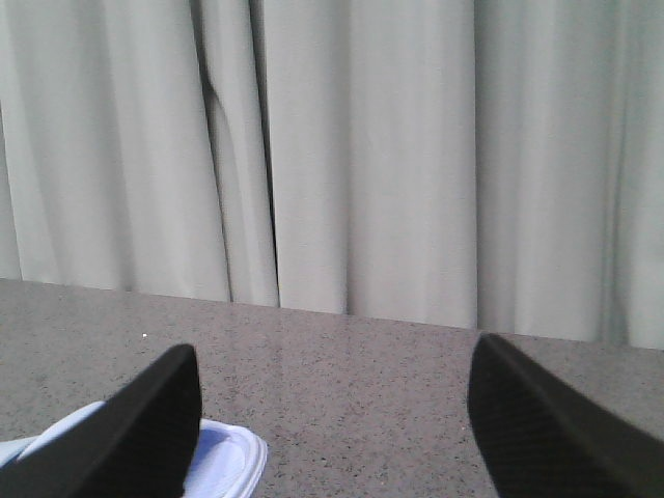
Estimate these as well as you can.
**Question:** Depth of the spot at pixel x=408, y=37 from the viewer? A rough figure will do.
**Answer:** I'd estimate 23 inches.

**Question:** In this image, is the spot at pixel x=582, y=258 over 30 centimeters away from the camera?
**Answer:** yes

